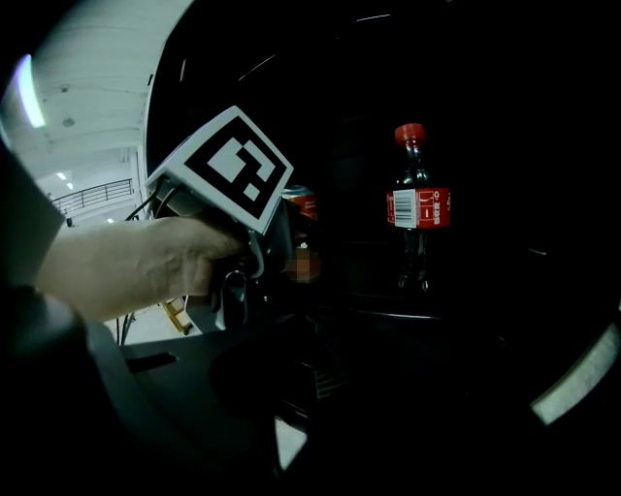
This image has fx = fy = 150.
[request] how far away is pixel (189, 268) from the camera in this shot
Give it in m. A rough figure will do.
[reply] Approx. 0.10m.
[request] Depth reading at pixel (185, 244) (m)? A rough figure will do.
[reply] Approx. 0.09m.
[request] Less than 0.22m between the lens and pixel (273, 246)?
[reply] Yep.
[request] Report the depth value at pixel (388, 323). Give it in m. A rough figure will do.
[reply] Approx. 0.12m.
